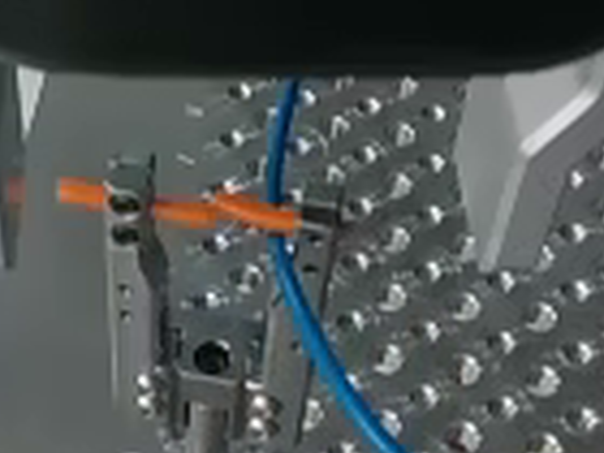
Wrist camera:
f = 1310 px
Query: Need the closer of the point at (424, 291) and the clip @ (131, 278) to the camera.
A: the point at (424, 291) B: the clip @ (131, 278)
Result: B
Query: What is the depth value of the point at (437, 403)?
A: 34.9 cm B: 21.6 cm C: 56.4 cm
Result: A
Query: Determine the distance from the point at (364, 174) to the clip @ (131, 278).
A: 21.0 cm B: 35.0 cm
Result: A
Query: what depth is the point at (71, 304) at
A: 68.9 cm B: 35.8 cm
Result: B
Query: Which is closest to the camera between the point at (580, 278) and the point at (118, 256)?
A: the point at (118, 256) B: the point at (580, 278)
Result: A
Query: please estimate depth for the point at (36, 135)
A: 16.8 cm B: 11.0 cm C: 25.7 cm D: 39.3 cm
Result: D
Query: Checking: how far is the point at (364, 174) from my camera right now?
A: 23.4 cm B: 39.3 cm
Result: B
